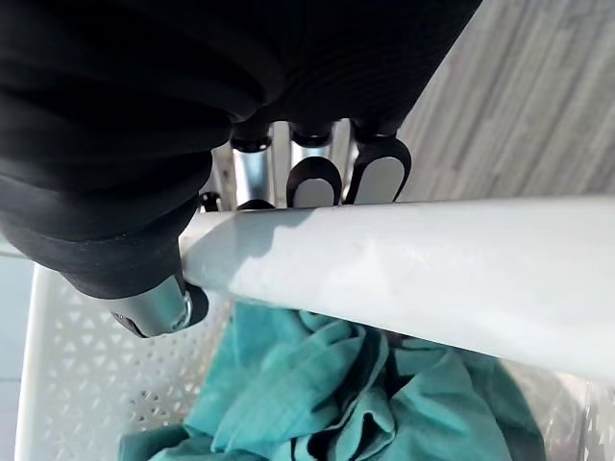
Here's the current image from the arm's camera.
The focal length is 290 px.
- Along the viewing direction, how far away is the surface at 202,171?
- Looks like 61 mm.
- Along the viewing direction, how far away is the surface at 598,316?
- Looks like 49 mm.
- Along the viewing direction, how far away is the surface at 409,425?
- Looks like 122 mm.
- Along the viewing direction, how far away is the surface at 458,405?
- Looks like 123 mm.
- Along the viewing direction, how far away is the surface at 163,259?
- Looks like 71 mm.
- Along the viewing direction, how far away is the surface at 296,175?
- Looks like 100 mm.
